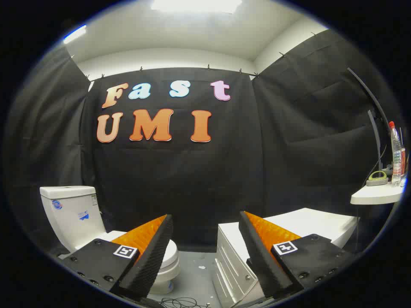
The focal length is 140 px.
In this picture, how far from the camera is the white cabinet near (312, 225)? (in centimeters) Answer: 34.0 cm.
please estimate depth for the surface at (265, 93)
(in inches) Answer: 47.5 in.
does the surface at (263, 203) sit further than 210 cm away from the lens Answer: No.
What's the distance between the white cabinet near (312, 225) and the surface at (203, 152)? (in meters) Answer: 0.990 m.
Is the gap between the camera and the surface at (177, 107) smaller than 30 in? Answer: No.
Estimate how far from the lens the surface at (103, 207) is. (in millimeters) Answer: 1082 mm.
